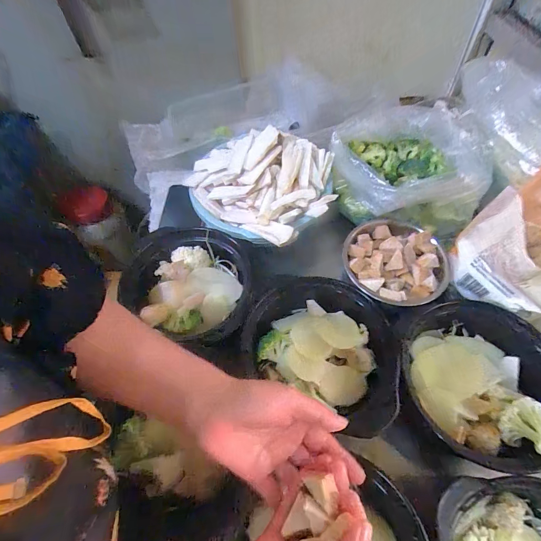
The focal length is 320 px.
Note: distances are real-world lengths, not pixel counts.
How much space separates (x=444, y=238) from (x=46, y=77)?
97.8cm

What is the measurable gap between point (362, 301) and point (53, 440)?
1.147ft

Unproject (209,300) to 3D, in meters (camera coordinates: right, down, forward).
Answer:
(-0.083, 0.041, 0.440)

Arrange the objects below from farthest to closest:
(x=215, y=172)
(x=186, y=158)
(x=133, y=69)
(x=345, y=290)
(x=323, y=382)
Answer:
1. (x=133, y=69)
2. (x=186, y=158)
3. (x=215, y=172)
4. (x=345, y=290)
5. (x=323, y=382)

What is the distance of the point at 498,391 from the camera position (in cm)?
38.0

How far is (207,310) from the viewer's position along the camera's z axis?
436 millimetres

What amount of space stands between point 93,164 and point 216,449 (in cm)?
104.7

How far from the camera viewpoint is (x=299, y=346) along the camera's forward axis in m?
0.408

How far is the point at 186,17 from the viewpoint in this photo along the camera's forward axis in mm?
555

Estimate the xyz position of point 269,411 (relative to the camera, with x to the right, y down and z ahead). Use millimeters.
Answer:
(-1, 110, 253)

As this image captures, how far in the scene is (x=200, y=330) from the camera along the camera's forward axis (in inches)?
16.42

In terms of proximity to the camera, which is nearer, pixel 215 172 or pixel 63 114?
pixel 215 172

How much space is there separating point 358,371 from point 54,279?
1.115ft

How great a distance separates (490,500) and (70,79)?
1.097 meters

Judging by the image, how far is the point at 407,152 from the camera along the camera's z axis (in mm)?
581

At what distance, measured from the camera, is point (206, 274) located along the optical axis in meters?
0.462

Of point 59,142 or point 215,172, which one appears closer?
point 215,172

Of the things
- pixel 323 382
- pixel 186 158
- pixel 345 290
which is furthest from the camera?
pixel 186 158

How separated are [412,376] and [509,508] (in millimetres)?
142

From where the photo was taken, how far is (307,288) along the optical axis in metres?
0.428

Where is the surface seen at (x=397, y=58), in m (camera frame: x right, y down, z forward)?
(0.342, -0.573, 0.870)

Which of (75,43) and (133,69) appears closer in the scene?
(75,43)

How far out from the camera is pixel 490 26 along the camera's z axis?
31.08 inches
